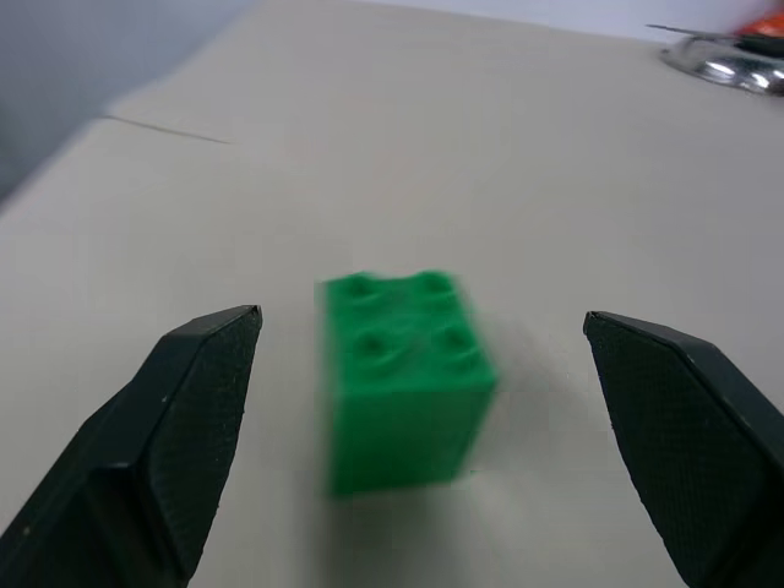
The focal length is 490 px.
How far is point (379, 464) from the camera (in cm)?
11.0
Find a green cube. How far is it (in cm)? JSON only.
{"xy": [404, 374], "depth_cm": 9.9}
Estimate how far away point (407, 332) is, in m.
0.108
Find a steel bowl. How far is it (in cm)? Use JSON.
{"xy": [731, 64], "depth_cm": 47.6}
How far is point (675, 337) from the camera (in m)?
0.077
